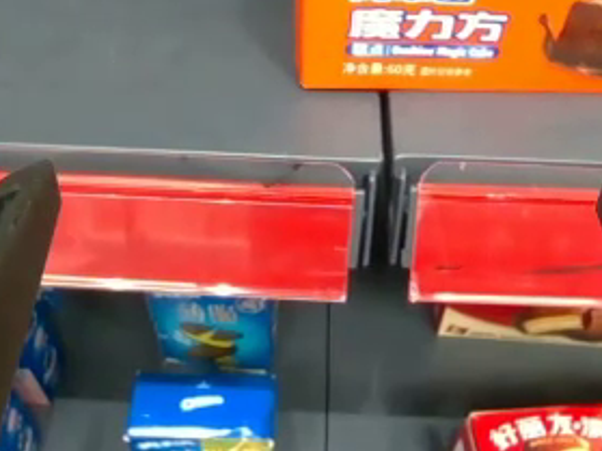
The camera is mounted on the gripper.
The z-distance from the camera to the spot at pixel x=473, y=132 is 23.6 centimeters.
The straight-line distance between the spot at pixel x=344, y=184 and the spot at pixel x=313, y=346 is 43.1 centimeters.
From the viewpoint of this photo, the spot at pixel x=497, y=165 is 22.8 centimeters away.
Looking at the spot at pixel x=344, y=184 and the spot at pixel x=313, y=346, the one further back is the spot at pixel x=313, y=346.
The estimated depth of the spot at pixel x=546, y=411 from the camera is 49.1 centimeters.
The z-distance from the camera to the spot at pixel x=365, y=225 is 23.6 centimeters.
The spot at pixel x=111, y=221 sits 23.1 centimeters from the camera.
